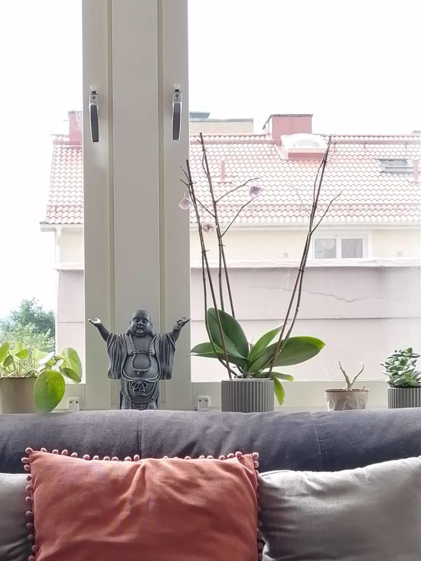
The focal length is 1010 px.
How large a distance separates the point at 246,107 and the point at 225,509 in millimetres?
1136

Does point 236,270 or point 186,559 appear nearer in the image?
point 186,559

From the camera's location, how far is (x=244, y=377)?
241 cm

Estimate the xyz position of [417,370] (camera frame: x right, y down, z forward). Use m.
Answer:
(0.50, 0.22, 2.51)

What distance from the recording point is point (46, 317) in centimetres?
256

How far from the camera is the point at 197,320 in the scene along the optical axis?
2577 mm

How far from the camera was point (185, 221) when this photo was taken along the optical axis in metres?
2.57

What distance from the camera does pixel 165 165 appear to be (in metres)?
2.58

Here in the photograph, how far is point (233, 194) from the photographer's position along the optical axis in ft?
8.53

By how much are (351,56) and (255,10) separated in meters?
0.27

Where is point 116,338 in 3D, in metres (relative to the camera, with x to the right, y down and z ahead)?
(-0.22, 0.14, 2.35)

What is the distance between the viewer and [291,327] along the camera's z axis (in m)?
2.58

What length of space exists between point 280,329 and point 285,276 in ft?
0.76

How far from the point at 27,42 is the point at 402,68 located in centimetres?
96

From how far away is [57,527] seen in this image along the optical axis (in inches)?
73.9

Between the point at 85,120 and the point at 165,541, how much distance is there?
3.85 feet

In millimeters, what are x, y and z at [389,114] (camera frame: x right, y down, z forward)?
(454, -420, 2669)

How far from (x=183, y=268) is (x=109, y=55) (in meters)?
0.57

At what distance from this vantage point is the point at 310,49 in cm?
267

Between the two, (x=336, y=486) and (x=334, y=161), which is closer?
(x=336, y=486)

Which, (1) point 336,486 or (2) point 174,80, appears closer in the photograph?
(1) point 336,486
